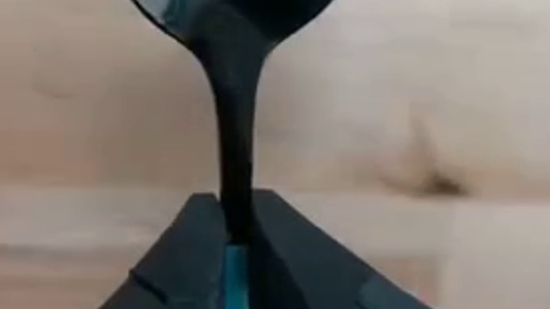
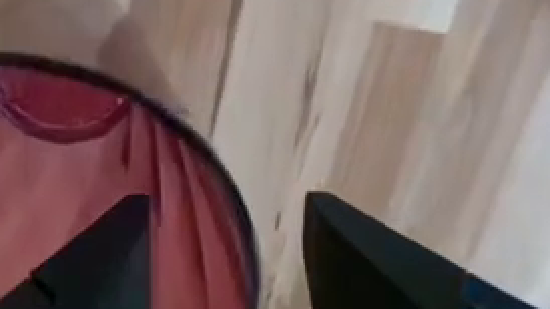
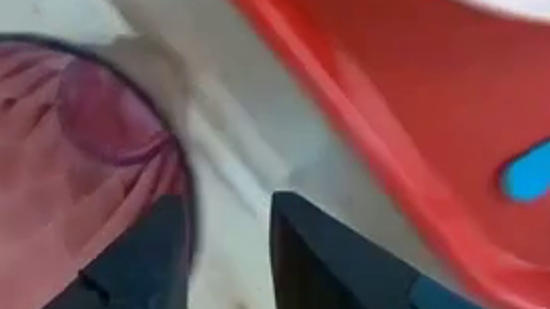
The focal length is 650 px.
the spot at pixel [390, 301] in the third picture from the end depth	7 cm.
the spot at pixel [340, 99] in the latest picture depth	30 cm.
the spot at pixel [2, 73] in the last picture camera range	30 cm.
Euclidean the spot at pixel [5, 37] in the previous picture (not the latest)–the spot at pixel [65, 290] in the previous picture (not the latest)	20 cm.
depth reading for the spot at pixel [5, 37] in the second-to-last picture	24 cm.
